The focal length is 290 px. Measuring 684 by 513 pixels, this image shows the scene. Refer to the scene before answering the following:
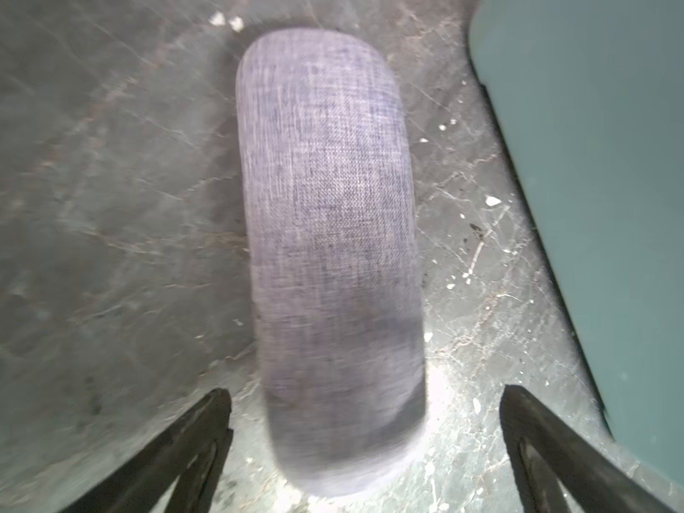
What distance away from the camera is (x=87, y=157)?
0.110 m

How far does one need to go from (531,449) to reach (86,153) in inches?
6.73

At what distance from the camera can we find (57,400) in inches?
4.29

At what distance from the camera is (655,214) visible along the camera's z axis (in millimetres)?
93

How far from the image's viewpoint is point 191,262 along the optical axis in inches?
4.60

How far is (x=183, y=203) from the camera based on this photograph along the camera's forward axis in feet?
0.381

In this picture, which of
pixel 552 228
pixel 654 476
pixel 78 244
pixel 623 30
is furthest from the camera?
pixel 654 476

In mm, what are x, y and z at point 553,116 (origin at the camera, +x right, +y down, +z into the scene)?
(91, -56, 113)

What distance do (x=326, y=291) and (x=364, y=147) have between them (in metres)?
0.047

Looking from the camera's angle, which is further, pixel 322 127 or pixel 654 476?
pixel 654 476

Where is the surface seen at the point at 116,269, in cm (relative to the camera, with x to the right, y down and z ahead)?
(-8.1, 0.4, 11.2)

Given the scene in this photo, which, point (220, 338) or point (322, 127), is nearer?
point (322, 127)

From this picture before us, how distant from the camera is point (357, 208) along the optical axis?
9.4 cm

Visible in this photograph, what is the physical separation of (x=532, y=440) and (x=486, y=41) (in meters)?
0.155

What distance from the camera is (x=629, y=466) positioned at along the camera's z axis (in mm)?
167

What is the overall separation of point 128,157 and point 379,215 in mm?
95

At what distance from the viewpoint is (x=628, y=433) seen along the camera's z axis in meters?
0.152

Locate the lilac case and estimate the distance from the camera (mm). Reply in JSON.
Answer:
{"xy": [329, 231], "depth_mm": 92}
